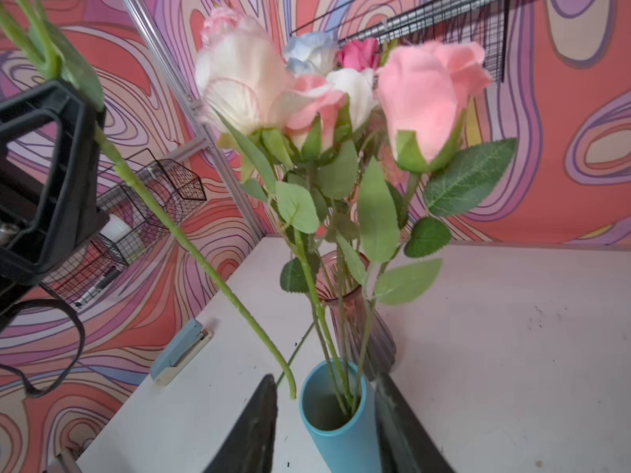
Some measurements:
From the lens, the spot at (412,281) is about 188 mm away.
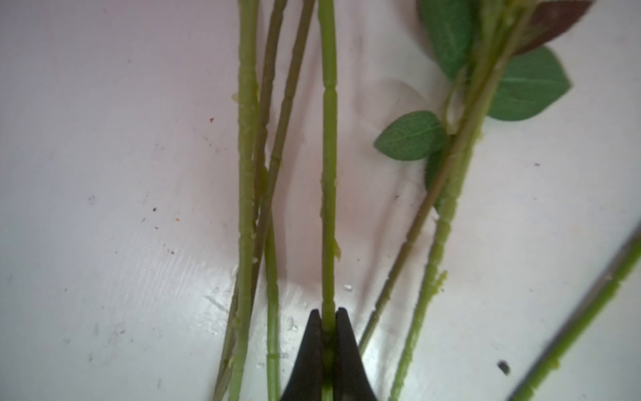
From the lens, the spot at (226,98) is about 99 mm away.
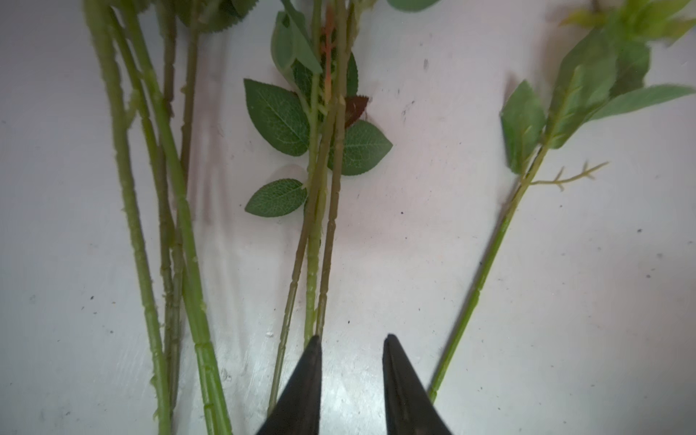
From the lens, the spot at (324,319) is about 151 mm away.
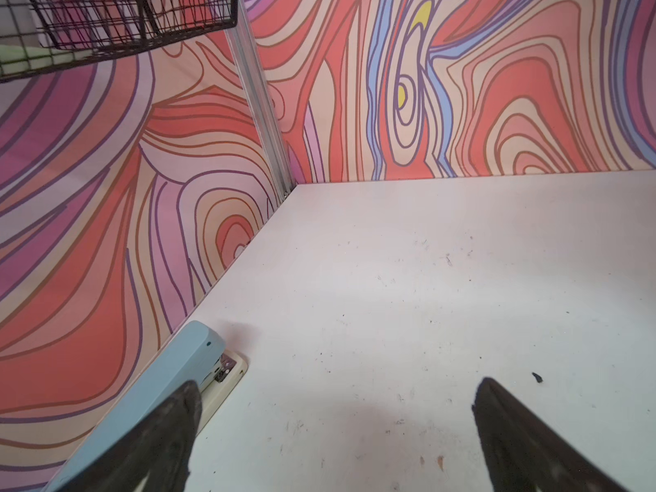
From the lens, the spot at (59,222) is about 280 mm away.
